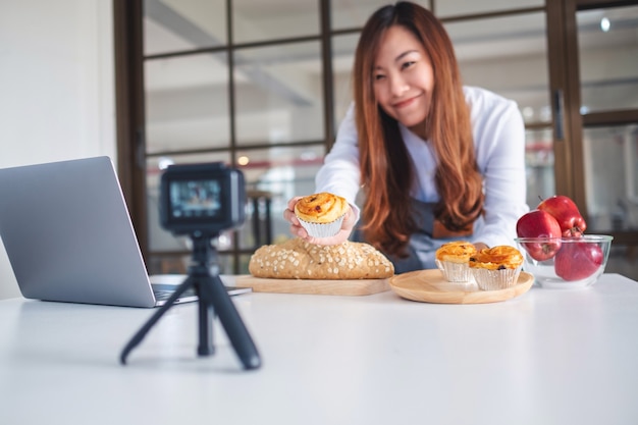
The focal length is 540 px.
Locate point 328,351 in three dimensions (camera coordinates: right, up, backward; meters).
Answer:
(0.01, -0.14, -0.56)

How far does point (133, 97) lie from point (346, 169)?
2.18 m

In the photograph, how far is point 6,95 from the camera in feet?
7.07

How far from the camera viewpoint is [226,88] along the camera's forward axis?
3254 mm

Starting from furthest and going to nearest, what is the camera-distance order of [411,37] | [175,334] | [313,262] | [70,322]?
1. [411,37]
2. [313,262]
3. [70,322]
4. [175,334]

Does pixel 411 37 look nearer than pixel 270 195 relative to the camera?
Yes

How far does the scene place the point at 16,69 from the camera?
2.22m

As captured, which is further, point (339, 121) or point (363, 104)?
point (339, 121)

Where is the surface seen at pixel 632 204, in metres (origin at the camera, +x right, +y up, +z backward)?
(1.59, 0.04, -2.72)

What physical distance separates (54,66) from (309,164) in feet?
4.53

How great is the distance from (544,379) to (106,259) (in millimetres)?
606

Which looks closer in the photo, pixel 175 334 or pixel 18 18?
pixel 175 334

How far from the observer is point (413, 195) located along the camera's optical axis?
5.79ft

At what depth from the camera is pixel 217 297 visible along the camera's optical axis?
0.48 meters

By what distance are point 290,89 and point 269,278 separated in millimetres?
2169

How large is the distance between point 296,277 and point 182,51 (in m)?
2.59

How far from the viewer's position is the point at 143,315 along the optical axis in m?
0.81

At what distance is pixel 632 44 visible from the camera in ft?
8.88

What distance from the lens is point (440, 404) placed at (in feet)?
1.30

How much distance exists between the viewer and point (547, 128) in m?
2.73

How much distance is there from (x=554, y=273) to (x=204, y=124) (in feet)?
8.63

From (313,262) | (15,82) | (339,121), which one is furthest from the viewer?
(339,121)

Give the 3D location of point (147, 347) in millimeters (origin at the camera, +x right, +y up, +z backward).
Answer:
(-187, -146, -582)
